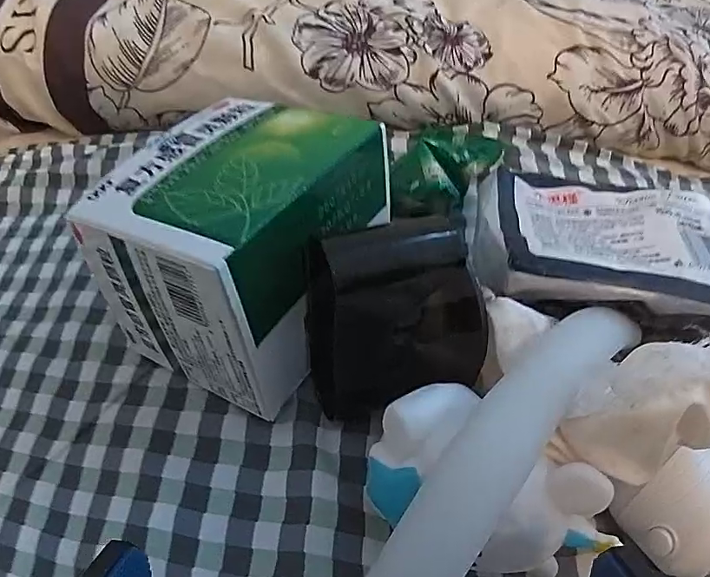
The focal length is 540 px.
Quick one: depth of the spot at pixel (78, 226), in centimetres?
16.5cm.

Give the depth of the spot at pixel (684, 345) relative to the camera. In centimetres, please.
13.3cm.

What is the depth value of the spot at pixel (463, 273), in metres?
0.161m.

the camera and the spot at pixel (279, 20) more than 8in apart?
Yes.

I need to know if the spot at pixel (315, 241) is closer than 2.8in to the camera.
No.

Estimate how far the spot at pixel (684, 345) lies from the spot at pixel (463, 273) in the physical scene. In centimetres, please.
7.0cm.

